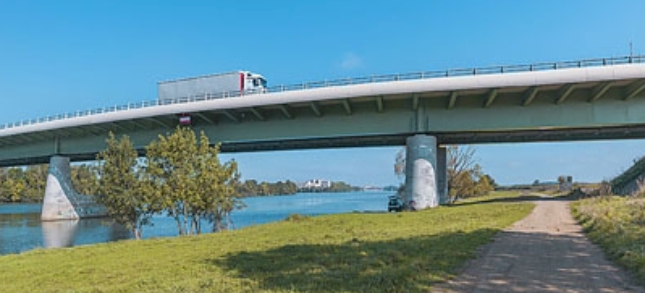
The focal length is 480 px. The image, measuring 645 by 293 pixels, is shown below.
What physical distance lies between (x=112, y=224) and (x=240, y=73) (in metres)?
18.2

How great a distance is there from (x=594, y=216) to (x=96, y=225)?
40876 mm

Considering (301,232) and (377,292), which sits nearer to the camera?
(377,292)

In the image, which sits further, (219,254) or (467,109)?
(467,109)

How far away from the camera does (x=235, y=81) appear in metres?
40.6

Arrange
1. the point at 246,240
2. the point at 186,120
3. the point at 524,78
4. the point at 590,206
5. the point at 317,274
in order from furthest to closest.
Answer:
the point at 186,120
the point at 524,78
the point at 590,206
the point at 246,240
the point at 317,274

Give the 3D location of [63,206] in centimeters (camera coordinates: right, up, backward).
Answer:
(-2778, -632, -4899)

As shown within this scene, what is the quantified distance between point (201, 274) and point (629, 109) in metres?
32.8

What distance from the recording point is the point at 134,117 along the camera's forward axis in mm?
40792

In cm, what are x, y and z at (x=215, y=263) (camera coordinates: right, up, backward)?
(-256, -270, -1120)

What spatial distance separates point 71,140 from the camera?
165 feet

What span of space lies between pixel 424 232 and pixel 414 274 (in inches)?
300

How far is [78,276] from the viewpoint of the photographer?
1088 centimetres

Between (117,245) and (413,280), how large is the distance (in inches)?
524

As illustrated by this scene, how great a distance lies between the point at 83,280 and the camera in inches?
401

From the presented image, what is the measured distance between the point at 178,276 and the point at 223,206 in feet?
58.7

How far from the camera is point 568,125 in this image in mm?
34109

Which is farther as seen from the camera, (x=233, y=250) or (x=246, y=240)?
(x=246, y=240)

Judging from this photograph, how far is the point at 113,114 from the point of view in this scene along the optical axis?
42.2 m

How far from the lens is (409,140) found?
35.6 metres

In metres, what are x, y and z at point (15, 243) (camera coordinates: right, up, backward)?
(-21.19, -6.62, -31.32)

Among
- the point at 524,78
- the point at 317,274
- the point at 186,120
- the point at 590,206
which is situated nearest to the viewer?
the point at 317,274

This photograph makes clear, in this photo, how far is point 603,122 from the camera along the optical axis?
3362 centimetres
